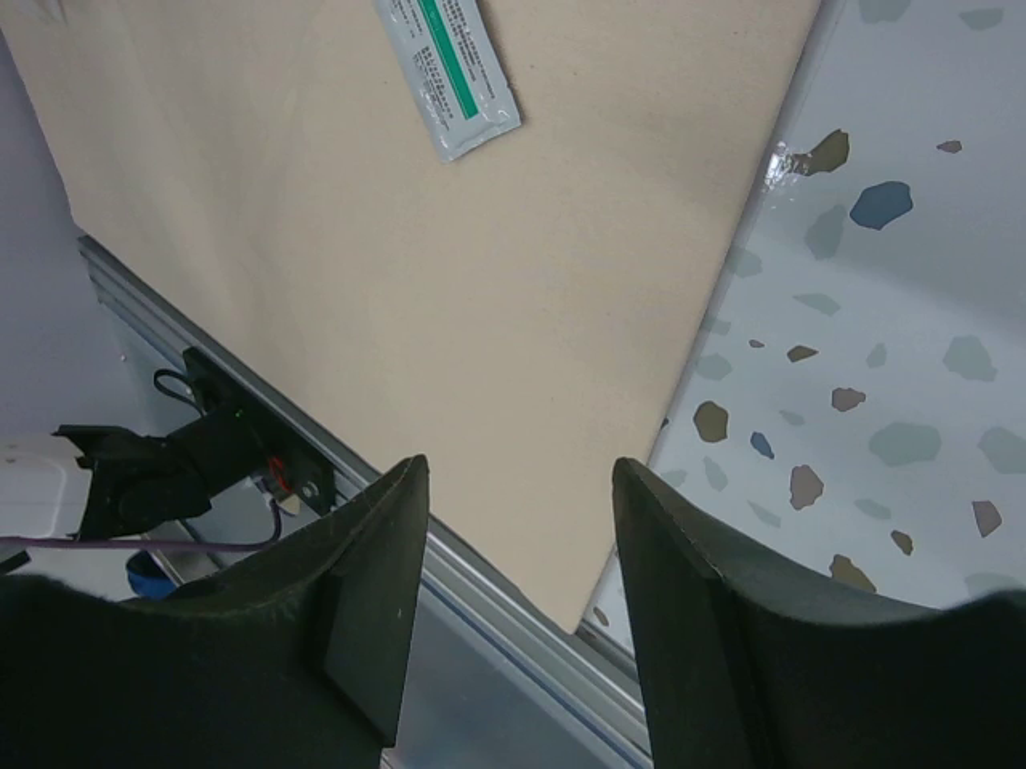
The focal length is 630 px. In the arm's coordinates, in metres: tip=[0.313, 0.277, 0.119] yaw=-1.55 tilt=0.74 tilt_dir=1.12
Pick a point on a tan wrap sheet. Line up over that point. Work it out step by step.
Tan wrap sheet: pixel (489, 313)
Spot straight below the gripper: (716, 316)
Gap right in the picture: about -0.105 m
Gap up in the picture: about -0.028 m
Picture right, in the arm's axes = (cos(yaw), sin(yaw)) = (cos(-1.55), sin(-1.55)) = (0.021, -1.000)
Picture up, in the arm's axes = (-sin(yaw), cos(yaw)) = (1.000, 0.021)
Move = gap right * picture right + gap up * picture up = -0.105 * (0.021, -1.000) + (-0.028) * (1.000, 0.021) = (-0.030, 0.104) m
Target = tip + move = (0.313, 0.277) + (-0.030, 0.104) = (0.283, 0.381) m
Length of the move = sqrt((-0.030)^2 + 0.104^2) = 0.108 m
Lined up before the move (within 0.02 m)? 0.108 >= 0.02, so no
